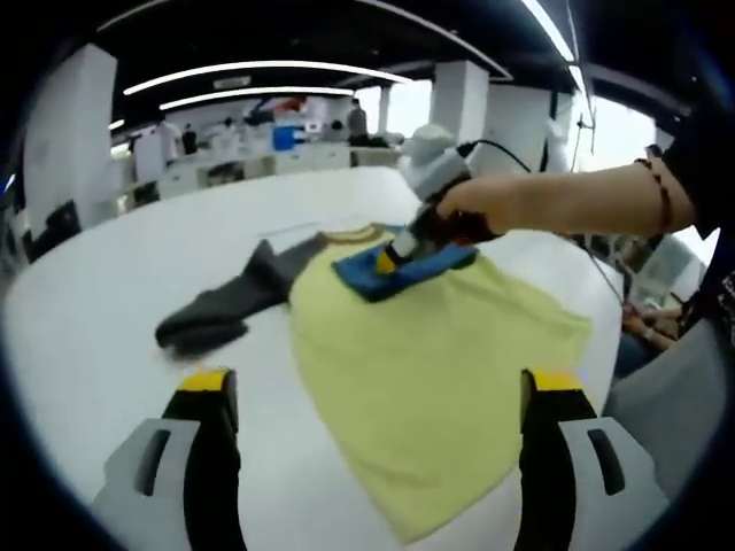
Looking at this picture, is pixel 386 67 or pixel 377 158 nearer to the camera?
pixel 377 158

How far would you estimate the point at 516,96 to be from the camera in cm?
333.0

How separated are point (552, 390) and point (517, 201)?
171 mm

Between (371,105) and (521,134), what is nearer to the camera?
(521,134)

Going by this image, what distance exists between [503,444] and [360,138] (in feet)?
10.224

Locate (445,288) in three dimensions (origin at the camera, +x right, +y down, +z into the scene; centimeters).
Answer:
(9.2, 2.6, 32.2)

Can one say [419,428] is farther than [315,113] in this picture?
No

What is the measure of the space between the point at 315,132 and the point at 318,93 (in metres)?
1.501

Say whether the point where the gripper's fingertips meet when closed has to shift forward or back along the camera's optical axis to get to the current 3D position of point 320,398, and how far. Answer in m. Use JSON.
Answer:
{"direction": "forward", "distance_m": 0.053}

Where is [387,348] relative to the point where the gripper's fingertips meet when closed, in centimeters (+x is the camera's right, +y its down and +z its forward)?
(1.3, 2.6, 10.4)

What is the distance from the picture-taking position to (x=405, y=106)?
4.785 meters

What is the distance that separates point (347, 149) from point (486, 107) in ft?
12.207

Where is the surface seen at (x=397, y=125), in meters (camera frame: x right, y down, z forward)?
(0.508, -3.444, 5.117)

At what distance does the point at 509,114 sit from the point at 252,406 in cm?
544.0

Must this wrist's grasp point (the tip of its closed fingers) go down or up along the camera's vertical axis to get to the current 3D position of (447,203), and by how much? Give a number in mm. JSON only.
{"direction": "up", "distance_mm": 117}

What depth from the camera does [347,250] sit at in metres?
0.386

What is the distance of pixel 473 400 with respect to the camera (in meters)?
0.180

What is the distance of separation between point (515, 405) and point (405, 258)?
20.0cm

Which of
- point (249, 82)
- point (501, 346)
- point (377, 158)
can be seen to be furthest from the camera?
point (249, 82)

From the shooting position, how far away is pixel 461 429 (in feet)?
0.512

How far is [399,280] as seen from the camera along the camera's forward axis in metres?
0.321

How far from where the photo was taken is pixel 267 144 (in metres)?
1.971

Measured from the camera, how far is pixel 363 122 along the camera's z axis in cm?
405.2

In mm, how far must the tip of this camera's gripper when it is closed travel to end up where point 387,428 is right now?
80

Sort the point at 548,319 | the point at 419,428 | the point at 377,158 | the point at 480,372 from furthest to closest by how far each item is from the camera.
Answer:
the point at 377,158 → the point at 548,319 → the point at 480,372 → the point at 419,428

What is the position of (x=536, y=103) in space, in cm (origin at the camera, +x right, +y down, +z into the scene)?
(301.6, -312.3, 304.4)

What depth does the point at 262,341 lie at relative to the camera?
0.222 m
